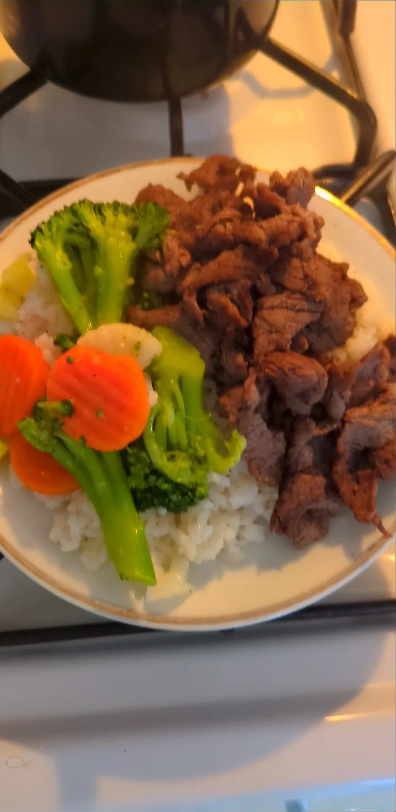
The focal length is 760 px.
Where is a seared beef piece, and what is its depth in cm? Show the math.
Location: (255, 429)
Edges: (249, 370), (274, 484)
Size in pixels = √((274 - 249)² + (484 - 370)²) = 117 px
Physical size ≈ 4.9 cm
Distance from the camera = focal length × physical size / size in pixels = 760 × 4.9 / 117 = 31.8 cm
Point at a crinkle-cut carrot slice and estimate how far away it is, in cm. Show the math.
Location: (101, 397)
Edges: (65, 352), (135, 439)
Size in pixels = √((135 - 65)² + (439 - 352)²) = 112 px
Physical size ≈ 4.5 cm
Distance from the camera = focal length × physical size / size in pixels = 760 × 4.5 / 112 = 30.5 cm
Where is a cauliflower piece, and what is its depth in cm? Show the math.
Location: (123, 342)
Edges: (81, 335), (162, 349)
Size in pixels = √((162 - 81)² + (349 - 335)²) = 82 px
Physical size ≈ 3.3 cm
Distance from the camera = focal length × physical size / size in pixels = 760 × 3.3 / 82 = 30.6 cm
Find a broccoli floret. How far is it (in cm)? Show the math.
Location: (96, 489)
Edges: (40, 401), (155, 581)
Size in pixels = √((155 - 40)² + (581 - 401)²) = 214 px
Physical size ≈ 8.8 cm
Distance from the camera = focal length × physical size / size in pixels = 760 × 8.8 / 214 = 31.3 cm
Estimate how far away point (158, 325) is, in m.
0.327
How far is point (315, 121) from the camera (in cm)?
42.2
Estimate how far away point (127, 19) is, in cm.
31.9
